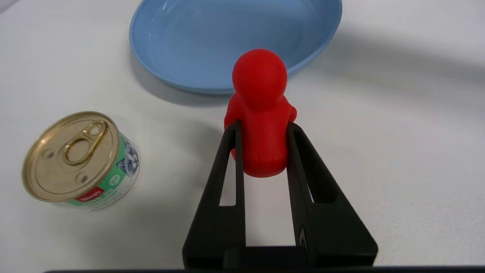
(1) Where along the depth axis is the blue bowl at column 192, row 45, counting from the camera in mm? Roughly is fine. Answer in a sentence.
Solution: The blue bowl at column 192, row 45 sits 247 mm from the camera.
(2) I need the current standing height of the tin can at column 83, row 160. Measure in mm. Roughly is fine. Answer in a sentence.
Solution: The tin can at column 83, row 160 rises 36 mm from the table.
